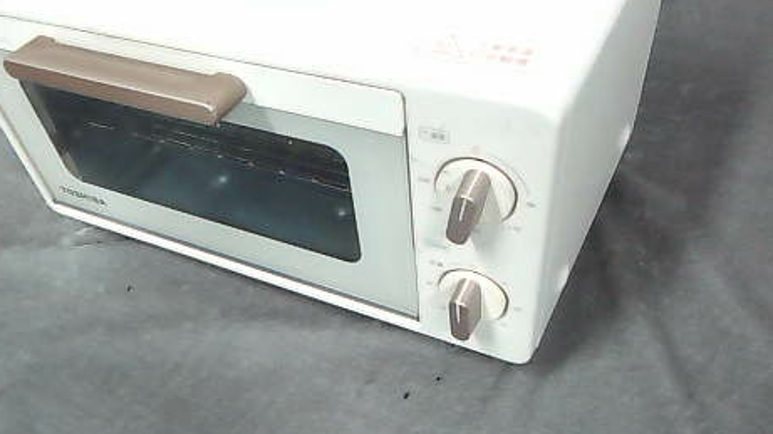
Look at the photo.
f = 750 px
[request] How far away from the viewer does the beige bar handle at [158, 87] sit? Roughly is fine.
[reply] 36 cm.
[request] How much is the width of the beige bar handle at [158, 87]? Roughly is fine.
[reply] 2 cm.
